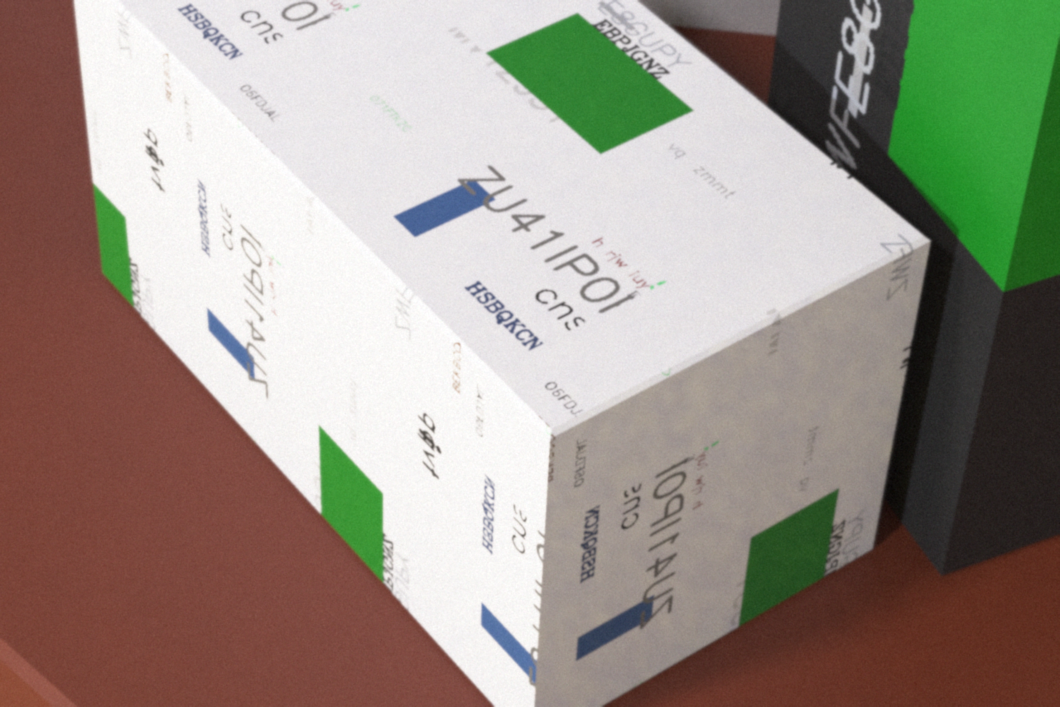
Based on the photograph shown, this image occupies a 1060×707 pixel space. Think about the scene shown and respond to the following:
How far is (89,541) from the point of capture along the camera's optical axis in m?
0.472

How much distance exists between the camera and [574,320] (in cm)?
40.8

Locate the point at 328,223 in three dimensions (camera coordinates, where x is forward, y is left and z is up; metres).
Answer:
(0.424, 0.031, 0.020)

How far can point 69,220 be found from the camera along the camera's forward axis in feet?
1.740

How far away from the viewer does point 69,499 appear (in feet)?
1.571

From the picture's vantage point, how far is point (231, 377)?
0.486m

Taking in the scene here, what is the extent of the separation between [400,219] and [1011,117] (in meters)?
0.095

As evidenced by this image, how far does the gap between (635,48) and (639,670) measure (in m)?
0.104

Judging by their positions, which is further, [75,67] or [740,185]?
[75,67]

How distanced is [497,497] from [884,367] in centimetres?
7.0

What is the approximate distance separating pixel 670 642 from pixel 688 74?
0.310 feet

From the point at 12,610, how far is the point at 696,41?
20.2 cm

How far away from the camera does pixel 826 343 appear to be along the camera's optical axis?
0.424 metres

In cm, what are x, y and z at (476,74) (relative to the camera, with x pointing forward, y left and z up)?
(44.8, 0.9, 4.6)

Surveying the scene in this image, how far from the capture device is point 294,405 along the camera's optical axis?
46.7cm

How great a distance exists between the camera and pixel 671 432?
0.411m

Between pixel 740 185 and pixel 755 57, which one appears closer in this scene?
pixel 740 185

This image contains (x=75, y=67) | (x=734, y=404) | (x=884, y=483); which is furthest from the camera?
(x=75, y=67)

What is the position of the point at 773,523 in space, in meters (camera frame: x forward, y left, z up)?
(0.448, -0.040, -0.028)

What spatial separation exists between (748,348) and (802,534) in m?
0.057

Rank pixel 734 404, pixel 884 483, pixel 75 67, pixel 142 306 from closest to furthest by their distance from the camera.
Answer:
pixel 734 404 → pixel 884 483 → pixel 142 306 → pixel 75 67

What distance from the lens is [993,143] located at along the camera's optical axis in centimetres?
41.4

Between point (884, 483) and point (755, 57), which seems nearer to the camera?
point (884, 483)
